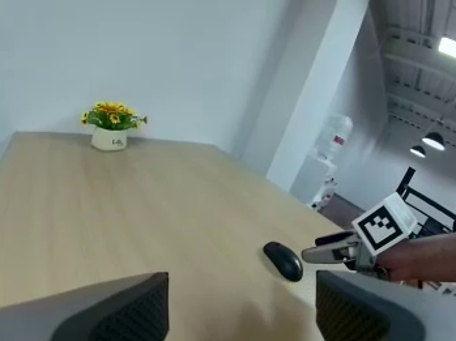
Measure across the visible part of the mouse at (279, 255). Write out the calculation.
Real span: about 10.7 cm
Endpoints: (267, 243), (301, 276)
Apparent span = sqrt((301 - 267)^2 + (276 - 243)^2) = 47 px
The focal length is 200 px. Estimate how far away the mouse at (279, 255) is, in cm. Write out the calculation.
Depth = focal length * real span / apparent span = 200 * 10.7 / 47 = 45.5 cm
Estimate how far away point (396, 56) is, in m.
2.622
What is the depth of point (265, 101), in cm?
130.6
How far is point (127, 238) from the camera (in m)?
0.334
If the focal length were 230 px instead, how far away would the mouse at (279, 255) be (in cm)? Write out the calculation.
Depth = focal length * real span / apparent span = 230 * 10.7 / 47 = 52.4 cm
